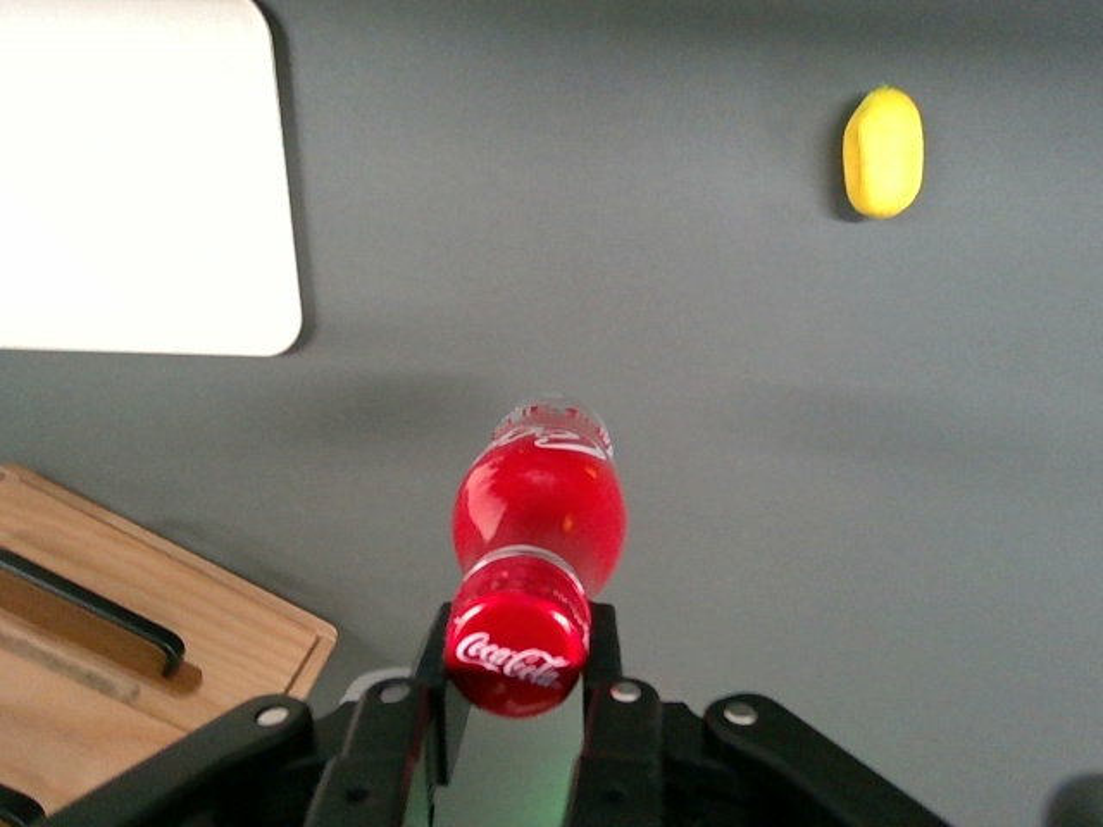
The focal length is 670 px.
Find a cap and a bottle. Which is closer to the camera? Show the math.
Cap: at (519, 624), depth: about 12.0 cm
Bottle: at (538, 517), depth: about 16.7 cm
Depths: 12.0 < 16.7
Closer: cap
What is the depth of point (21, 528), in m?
0.540
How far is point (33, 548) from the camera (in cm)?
53.2
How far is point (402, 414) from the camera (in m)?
0.567
